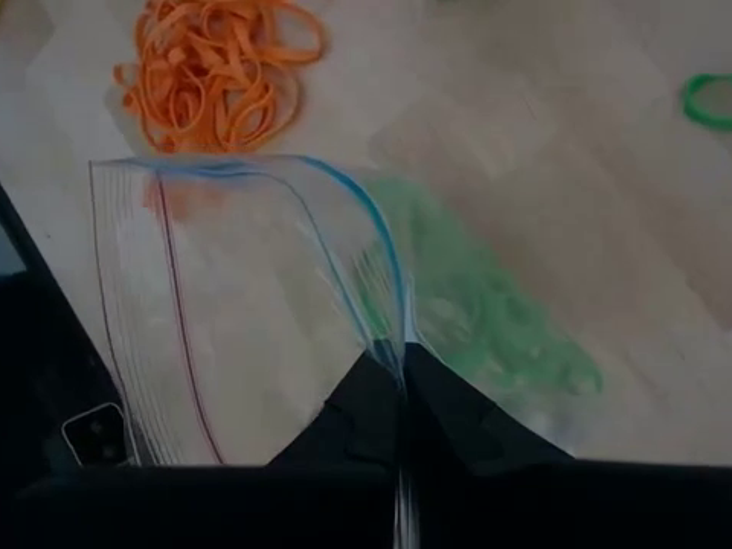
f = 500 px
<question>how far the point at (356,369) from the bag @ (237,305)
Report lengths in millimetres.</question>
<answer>237 mm</answer>
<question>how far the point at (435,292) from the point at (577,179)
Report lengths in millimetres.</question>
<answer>88 mm</answer>
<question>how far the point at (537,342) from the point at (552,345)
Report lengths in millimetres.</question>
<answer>7 mm</answer>
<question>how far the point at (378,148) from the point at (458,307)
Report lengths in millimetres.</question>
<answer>95 mm</answer>
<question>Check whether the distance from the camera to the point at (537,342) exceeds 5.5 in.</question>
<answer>yes</answer>
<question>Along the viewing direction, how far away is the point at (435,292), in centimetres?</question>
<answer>26.4 cm</answer>
